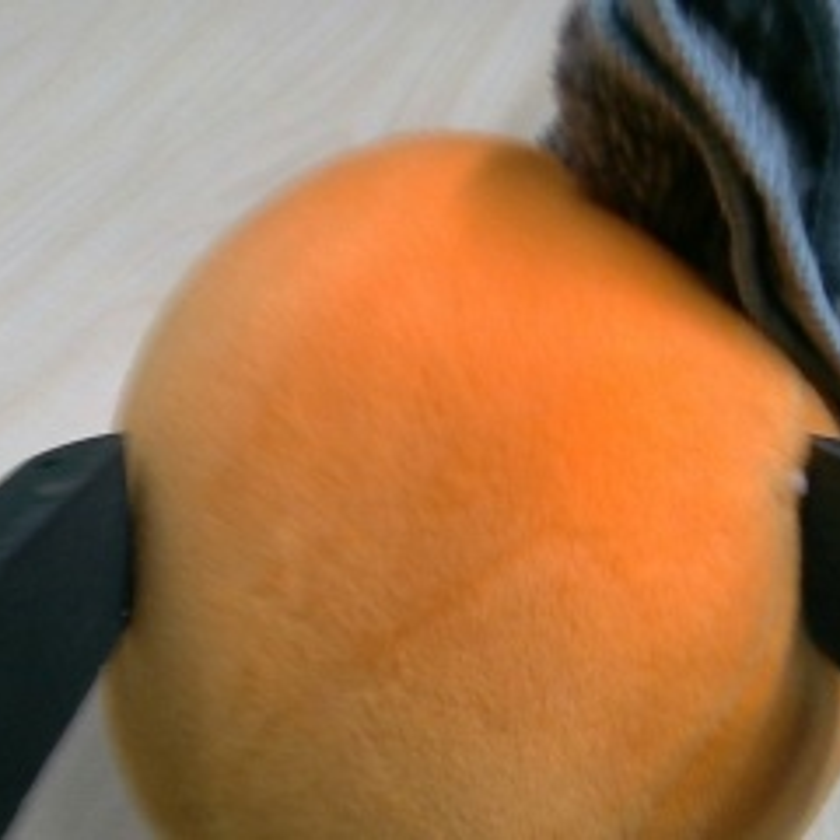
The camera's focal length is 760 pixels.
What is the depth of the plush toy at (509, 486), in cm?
9.2
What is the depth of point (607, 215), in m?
0.120
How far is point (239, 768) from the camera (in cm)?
8.3
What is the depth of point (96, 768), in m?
0.145
